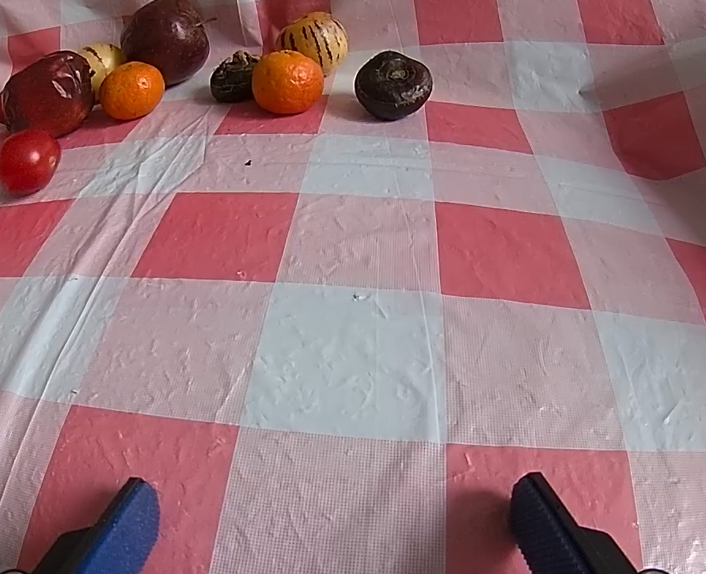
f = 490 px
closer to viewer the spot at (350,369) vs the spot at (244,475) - the spot at (244,475)
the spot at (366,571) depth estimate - 101 mm
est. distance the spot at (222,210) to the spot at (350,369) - 96 mm
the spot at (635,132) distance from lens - 249 mm
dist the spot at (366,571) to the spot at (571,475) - 62 mm
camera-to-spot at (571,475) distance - 118 mm
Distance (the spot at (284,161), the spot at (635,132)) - 206 mm
